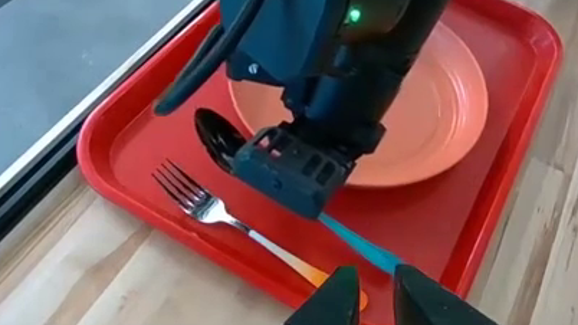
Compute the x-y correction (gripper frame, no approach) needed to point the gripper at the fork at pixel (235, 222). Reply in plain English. Shift 9.8 centimeters to the left and 9.0 centimeters down.
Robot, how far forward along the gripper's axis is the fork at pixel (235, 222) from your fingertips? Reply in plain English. Roughly 26.8 centimeters ahead of the tips.
